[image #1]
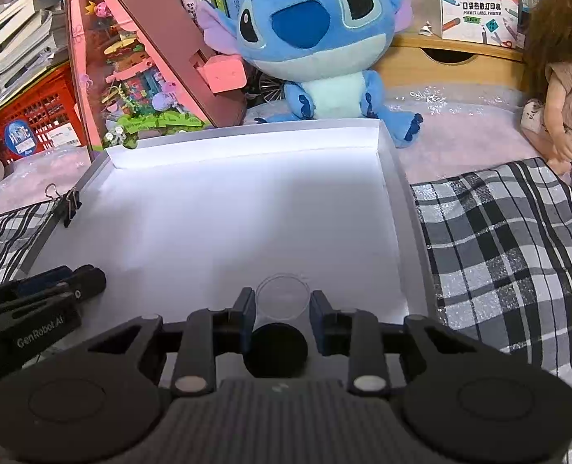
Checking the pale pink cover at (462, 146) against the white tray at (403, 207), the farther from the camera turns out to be the pale pink cover.
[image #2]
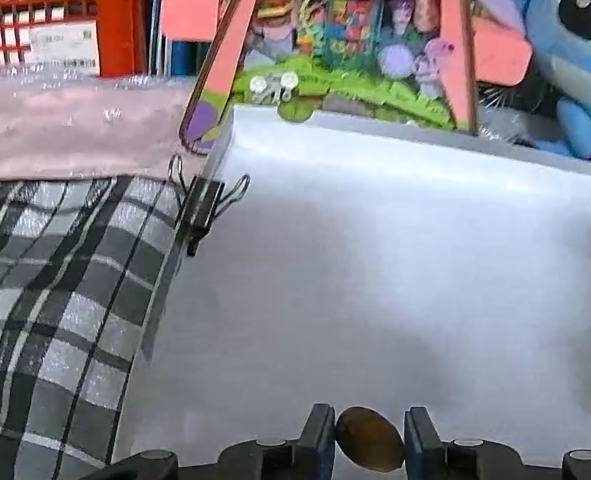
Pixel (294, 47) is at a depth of 29.5 cm.
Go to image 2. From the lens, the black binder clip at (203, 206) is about 23.4 cm away.
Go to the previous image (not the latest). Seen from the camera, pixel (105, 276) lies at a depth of 20.8 cm.
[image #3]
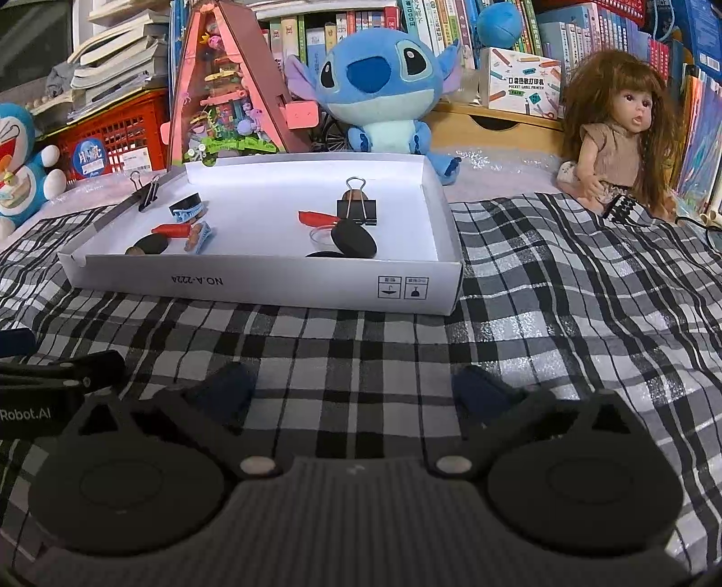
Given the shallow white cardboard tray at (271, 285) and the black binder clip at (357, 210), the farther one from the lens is the black binder clip.
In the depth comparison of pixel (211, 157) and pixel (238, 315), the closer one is pixel (238, 315).
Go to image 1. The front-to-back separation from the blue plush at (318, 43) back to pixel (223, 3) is 10.0 cm.
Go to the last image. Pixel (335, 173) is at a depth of 35.4 cm.
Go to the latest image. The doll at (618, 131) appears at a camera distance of 29.9 cm.
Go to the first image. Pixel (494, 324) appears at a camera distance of 14.0 cm.
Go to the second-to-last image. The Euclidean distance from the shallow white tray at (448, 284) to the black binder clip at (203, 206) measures 12.1 cm.
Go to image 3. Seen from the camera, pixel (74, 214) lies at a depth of 34.6 cm.
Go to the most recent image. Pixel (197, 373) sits 15.1 cm from the camera.
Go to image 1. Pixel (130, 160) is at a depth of 29.9 cm.
